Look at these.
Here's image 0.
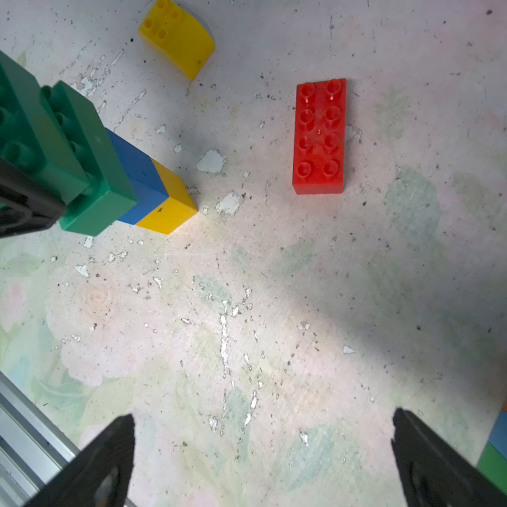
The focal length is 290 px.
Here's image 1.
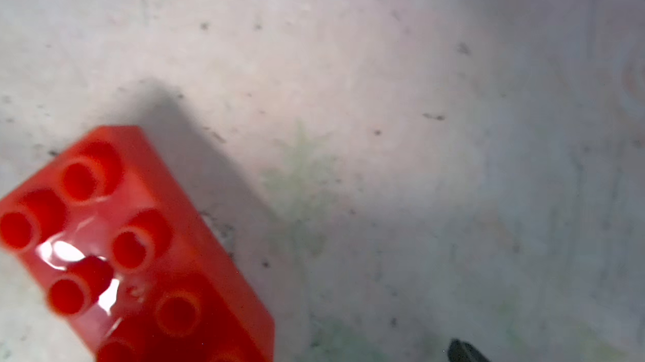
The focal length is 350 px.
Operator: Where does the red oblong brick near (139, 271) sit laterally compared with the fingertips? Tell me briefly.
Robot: Around 3.2 cm to the left.
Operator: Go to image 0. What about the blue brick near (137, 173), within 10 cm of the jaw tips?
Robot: No.
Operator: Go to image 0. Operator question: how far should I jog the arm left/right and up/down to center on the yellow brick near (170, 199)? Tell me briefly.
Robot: Shift it 5.8 cm to the left and 3.8 cm up.
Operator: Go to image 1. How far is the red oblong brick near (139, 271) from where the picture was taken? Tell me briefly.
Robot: I'd estimate 7.2 cm.
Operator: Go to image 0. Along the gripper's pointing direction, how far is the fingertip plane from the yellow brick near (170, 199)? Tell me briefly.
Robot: Roughly 12.1 cm ahead of the tips.
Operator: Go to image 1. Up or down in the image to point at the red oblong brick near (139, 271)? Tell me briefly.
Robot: Should be up.
